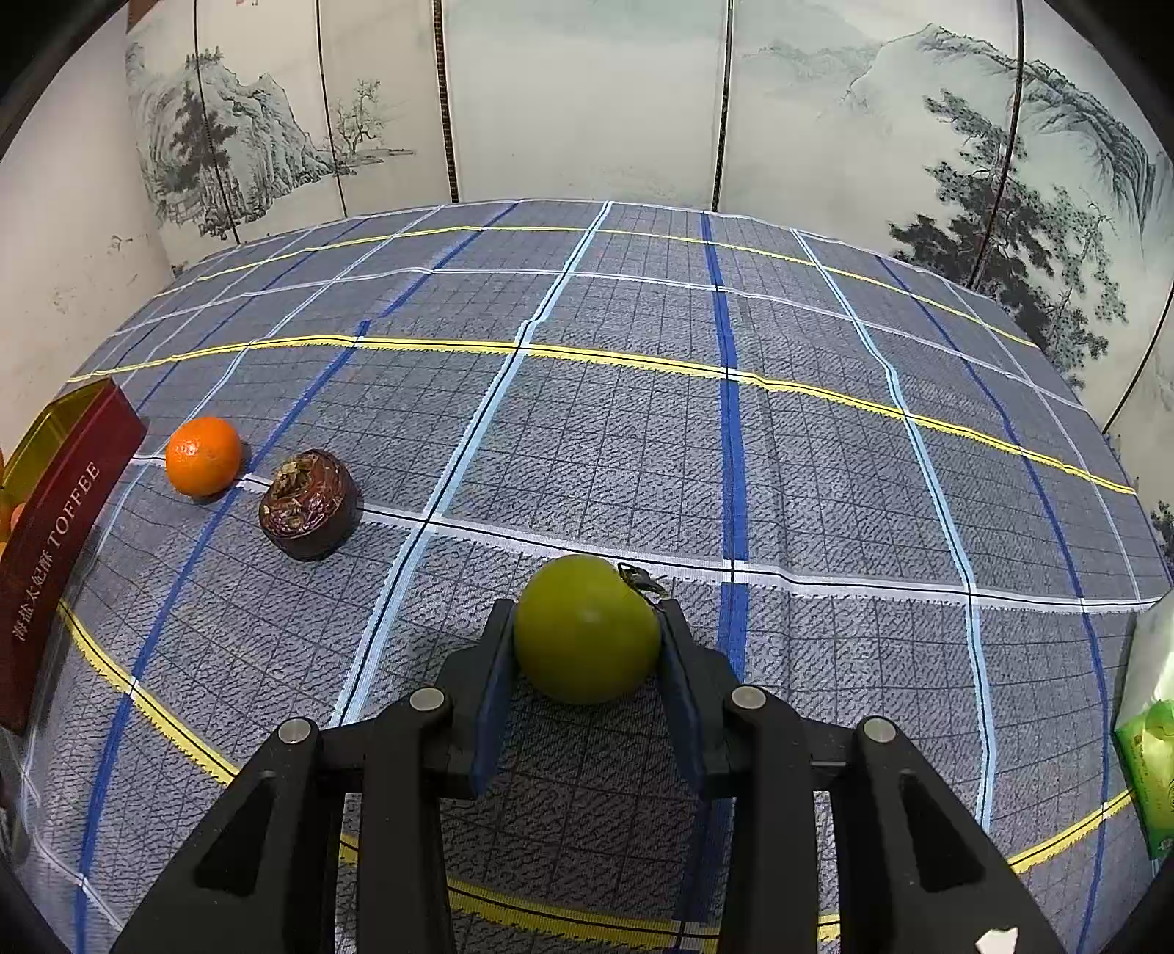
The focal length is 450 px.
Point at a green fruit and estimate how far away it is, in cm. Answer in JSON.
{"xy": [585, 630], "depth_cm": 9.3}
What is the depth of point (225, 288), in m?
0.364
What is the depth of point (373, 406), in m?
0.194
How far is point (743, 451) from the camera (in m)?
0.170
